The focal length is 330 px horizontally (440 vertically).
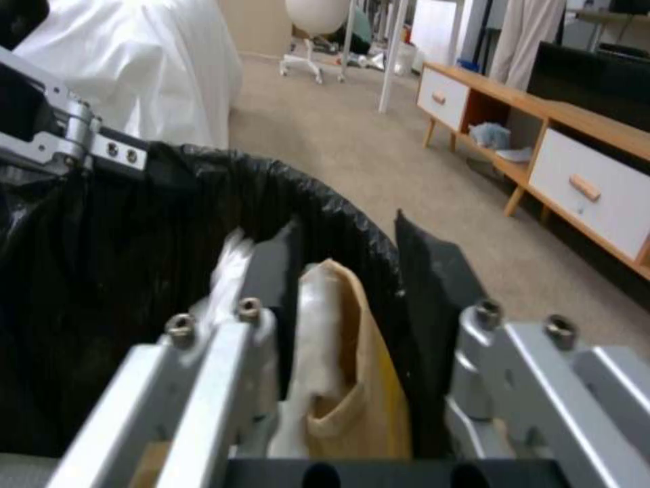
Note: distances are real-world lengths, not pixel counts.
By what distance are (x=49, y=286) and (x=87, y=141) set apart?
0.261ft

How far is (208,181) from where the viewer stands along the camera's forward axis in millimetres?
225

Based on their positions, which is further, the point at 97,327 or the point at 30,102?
the point at 97,327

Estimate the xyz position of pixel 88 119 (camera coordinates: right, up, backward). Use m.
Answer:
(-0.135, 0.053, -0.186)

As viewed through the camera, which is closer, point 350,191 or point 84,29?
point 84,29

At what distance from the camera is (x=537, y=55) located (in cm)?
171.2

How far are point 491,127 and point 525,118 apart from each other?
160mm

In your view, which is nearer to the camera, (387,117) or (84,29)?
(84,29)

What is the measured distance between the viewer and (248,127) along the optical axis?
1.925m

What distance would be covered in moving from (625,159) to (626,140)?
5.7cm

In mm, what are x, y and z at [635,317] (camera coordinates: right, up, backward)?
(1049, -185, -1109)

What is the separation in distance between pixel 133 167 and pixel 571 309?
51.51 inches

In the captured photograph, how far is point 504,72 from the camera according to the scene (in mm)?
2319

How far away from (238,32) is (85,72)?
3.144m

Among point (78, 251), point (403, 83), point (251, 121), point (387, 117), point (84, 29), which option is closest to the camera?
point (78, 251)

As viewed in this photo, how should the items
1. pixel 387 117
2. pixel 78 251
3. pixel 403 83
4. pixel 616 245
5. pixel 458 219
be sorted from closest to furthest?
pixel 78 251
pixel 616 245
pixel 458 219
pixel 387 117
pixel 403 83

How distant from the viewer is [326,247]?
0.215 meters

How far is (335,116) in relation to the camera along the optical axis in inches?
93.05

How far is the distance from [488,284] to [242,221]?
109.3 centimetres

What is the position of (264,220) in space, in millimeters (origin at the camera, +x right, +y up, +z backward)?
(-43, 13, -232)

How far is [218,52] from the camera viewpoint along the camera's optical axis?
1.309 m

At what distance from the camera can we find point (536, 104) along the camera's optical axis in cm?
142.8

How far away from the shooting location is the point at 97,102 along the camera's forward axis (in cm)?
53.7
